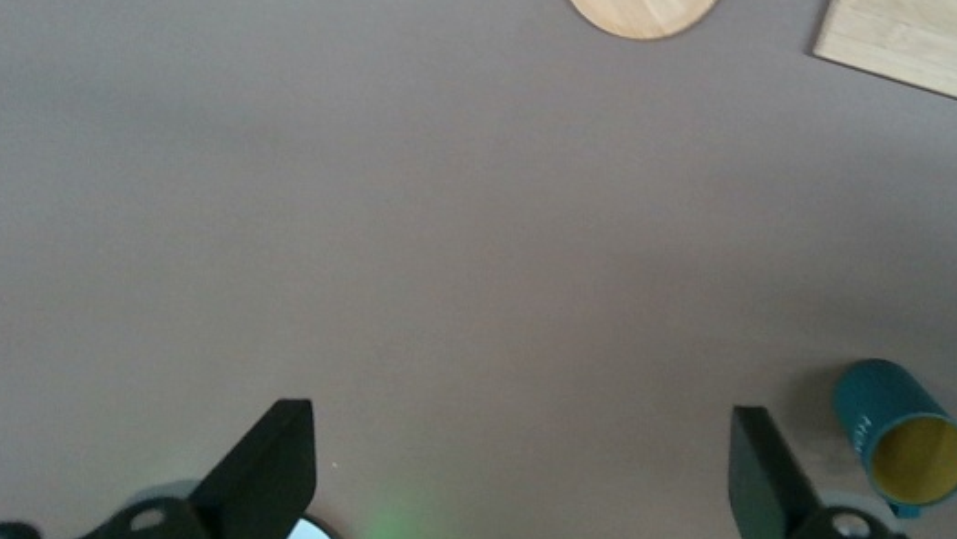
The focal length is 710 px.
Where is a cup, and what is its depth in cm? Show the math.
Position in the image: (914, 452)
Edges: (862, 462), (936, 402)
Span in the image = sqrt((936 - 862)^2 + (462 - 402)^2) = 95 px
Actual span ≈ 7.4 cm
Distance from the camera = focal length * actual span / span in the image = 710 * 7.4 / 95 = 55.3 cm
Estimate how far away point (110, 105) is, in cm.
61.5
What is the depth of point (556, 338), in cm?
64.1
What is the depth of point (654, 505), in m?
0.673
